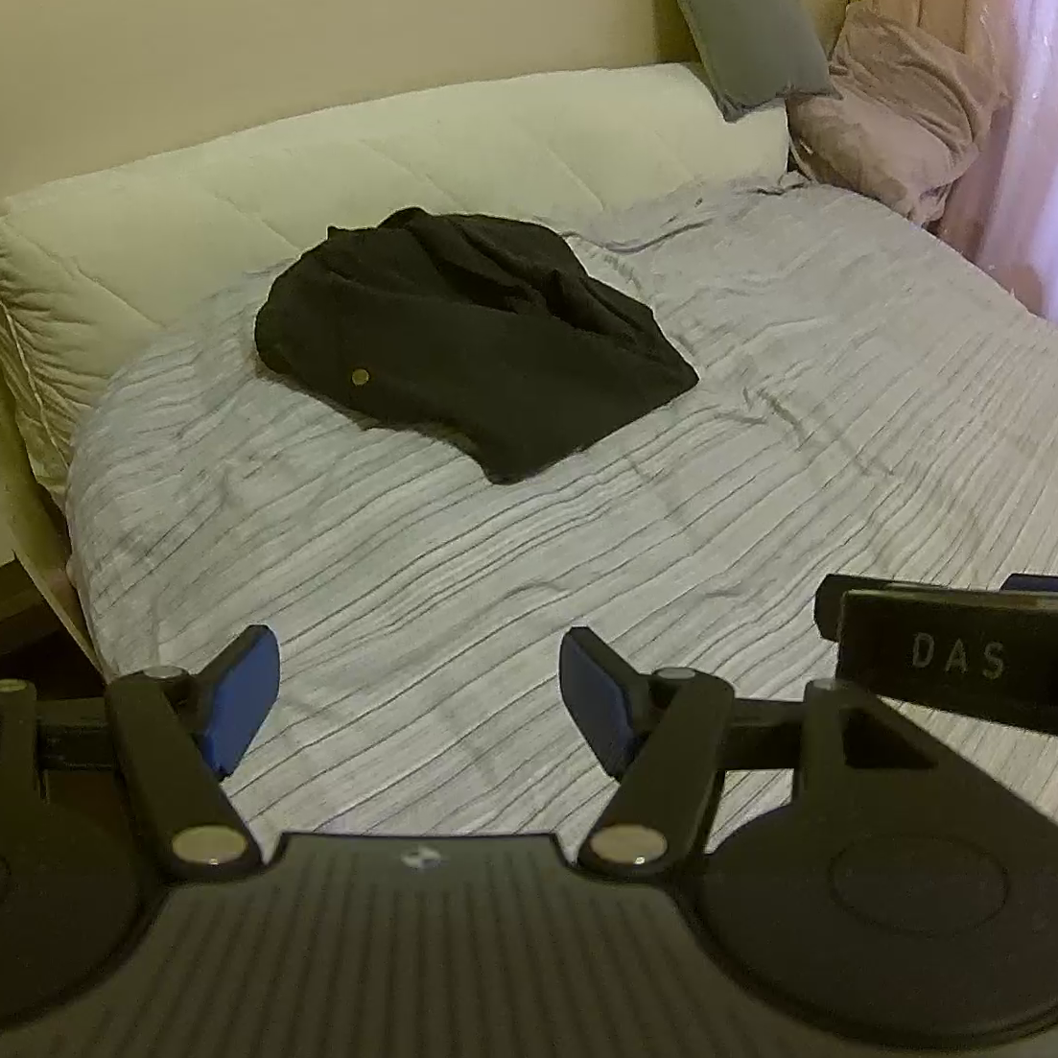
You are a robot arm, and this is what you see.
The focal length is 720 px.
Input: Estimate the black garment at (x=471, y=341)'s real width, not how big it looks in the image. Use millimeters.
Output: 413 millimeters
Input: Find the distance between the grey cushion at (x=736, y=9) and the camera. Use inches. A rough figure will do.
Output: 43 inches
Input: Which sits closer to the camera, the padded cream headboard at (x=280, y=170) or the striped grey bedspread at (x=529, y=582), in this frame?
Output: the striped grey bedspread
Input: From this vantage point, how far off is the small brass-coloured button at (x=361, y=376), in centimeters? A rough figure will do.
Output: 68 centimeters
